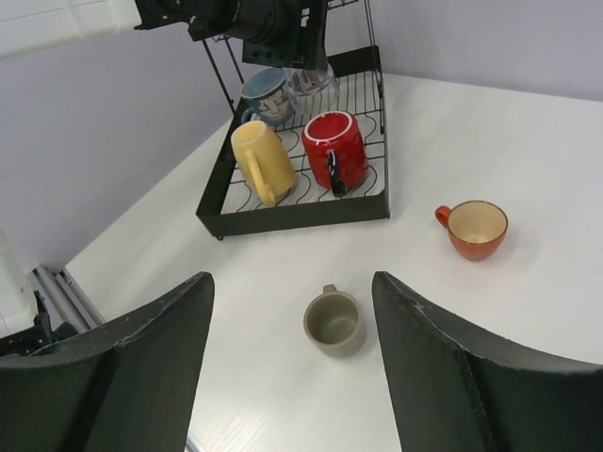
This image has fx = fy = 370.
What size is the red mug at [334, 143] along its longest edge in centimeters? Answer in JSON. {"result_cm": 11.7}
In the real world, how wide is the red mug at [334, 143] in centimeters? Answer in JSON. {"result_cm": 8.1}
Give me the depth of the light blue cup. (Unit: centimeters) Answer in JSON. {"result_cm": 64.6}
How far away from the viewer does the red mug at [334, 143] sit in centimeters? Answer in JSON. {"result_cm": 50.2}
Can you tell how far the dish rack is from the camera in centimeters? Answer in JSON. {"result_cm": 63.5}
